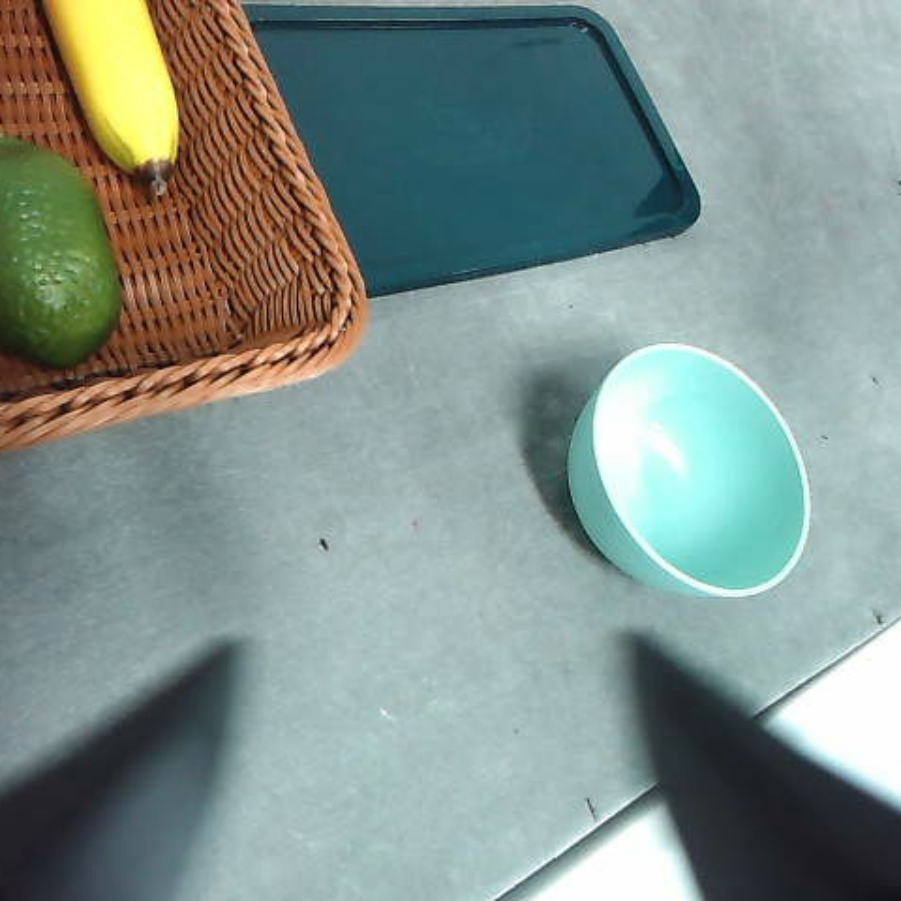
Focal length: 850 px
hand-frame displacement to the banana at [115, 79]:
Left: 12.7 cm; up: 9.0 cm; forward: 26.1 cm
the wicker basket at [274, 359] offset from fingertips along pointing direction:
19.8 cm
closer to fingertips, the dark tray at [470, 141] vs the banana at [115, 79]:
The banana
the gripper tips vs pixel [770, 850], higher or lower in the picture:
Higher
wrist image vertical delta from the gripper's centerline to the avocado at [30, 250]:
Up: 3.4 cm
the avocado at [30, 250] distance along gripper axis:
18.5 cm
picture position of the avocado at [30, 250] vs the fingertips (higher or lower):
Higher
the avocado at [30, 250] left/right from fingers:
Left: 13.6 cm
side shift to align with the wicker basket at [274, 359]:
Left: 6.0 cm
